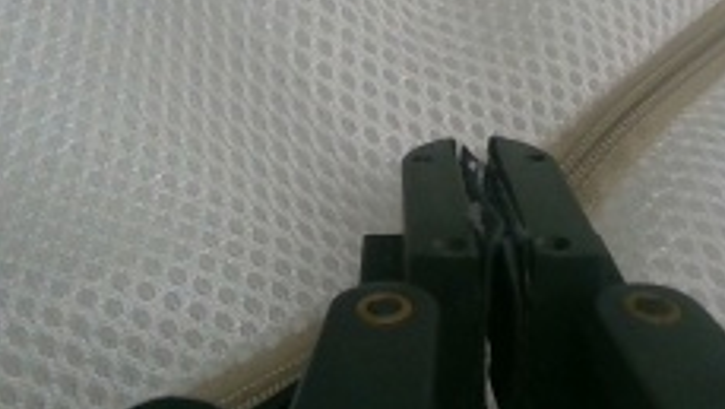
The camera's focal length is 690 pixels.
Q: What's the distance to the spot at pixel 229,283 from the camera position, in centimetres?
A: Looks like 11 centimetres.
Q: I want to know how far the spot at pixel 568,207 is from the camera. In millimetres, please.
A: Roughly 81 millimetres.
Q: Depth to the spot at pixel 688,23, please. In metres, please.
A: 0.14 metres.
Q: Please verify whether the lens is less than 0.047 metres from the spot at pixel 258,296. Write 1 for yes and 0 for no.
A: 0
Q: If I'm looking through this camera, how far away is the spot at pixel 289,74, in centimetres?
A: About 12 centimetres from the camera.
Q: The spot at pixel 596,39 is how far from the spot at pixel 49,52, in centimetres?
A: 10 centimetres
